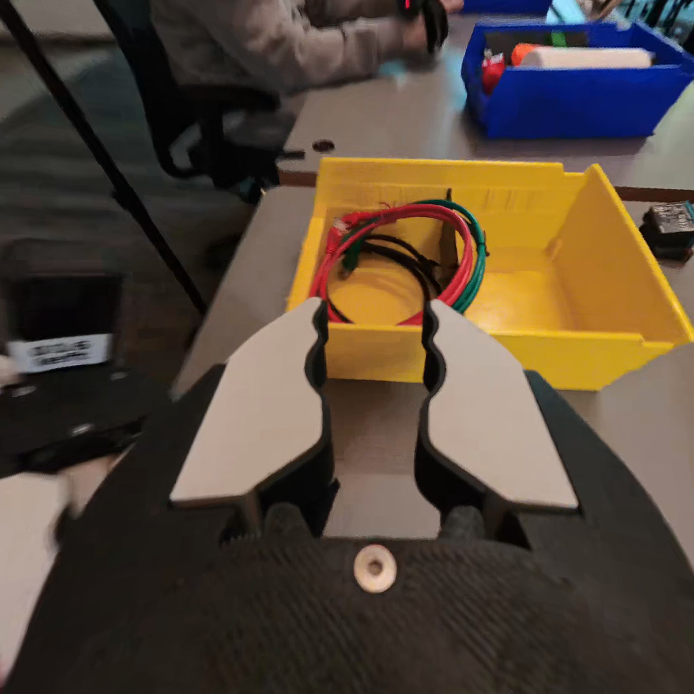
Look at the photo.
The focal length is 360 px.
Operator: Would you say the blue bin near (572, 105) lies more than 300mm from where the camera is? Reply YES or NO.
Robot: YES
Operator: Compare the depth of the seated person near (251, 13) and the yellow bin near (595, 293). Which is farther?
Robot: seated person
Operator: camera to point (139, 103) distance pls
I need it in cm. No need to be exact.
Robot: 239
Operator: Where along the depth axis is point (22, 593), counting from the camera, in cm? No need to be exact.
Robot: 14
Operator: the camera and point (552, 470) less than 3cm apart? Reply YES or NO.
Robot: NO
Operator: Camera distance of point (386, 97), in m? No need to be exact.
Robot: 0.64
